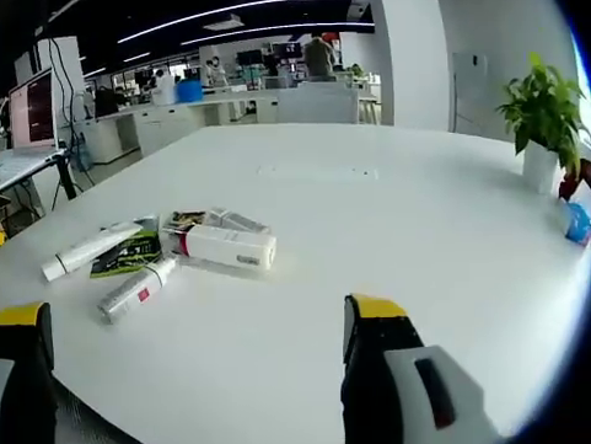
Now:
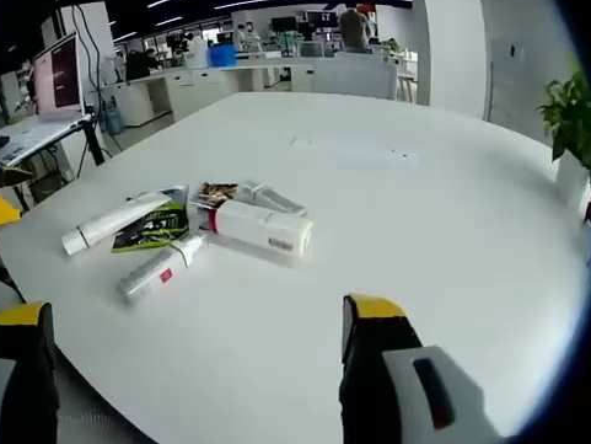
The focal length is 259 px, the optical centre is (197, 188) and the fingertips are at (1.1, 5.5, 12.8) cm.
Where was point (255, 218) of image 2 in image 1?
[222, 239]
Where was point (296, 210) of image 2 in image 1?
[260, 230]
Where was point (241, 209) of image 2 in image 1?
[209, 232]
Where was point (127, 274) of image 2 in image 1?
[106, 295]
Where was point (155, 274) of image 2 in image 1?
[133, 294]
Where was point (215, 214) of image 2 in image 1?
[185, 238]
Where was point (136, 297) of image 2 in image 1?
[117, 314]
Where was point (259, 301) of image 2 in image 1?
[232, 313]
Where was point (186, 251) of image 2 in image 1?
[160, 272]
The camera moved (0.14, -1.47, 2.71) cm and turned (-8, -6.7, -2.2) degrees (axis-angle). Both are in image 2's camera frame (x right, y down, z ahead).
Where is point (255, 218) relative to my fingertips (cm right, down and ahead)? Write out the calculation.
Same point in image 1: (222, 239)
Lens distortion: small
Without the rotation = (222, 239) rotated by (8, 6.7, 2.2) degrees = (251, 204)
Parallax in y = 204 − 218 = -14 px
Pixels from centre = 204 − 188 = 16 px
Depth = (focal length × move down − pixels from centre × move ahead) ÷ parallax = (259 × (-1.47) − 16 × 2.71) ÷ (-14) = (-380.73 − 43.36) ÷ (-14) = -424.09 ÷ (-14) = 30.3 cm
Right of the camera ≈ 6.9 cm
Down from the camera ≈ 3.7 cm
Offset = (right, down, depth) − fingertips = (6.9, 3.7, 30.3) − (1.1, 5.5, 12.8) = (5.8, -1.8, 17.5) cm
Between the fingers? no
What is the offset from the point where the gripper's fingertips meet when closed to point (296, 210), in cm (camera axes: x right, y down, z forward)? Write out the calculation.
Same point in image 1: (260, 230)
Lens distortion: small
Without the rotation = (260, 230) rotated by (8, 6.7, 2.2) degrees = (291, 197)
Parallax in y = 197 − 210 = -13 px
Pixels from centre = 197 − 188 = 9 px
Depth = (focal length × move down − pixels from centre × move ahead) ÷ parallax = (259 × (-1.47) − 9 × 2.71) ÷ (-13) = (-380.73 − 24.39) ÷ (-13) = -405.12 ÷ (-13) = 31.2 cm
Right of the camera ≈ 12.6 cm
Down from the camera ≈ 2.9 cm
Offset = (right, down, depth) − fingertips = (12.6, 2.9, 31.2) − (1.1, 5.5, 12.8) = (11.5, -2.6, 18.4) cm
Between the fingers? no
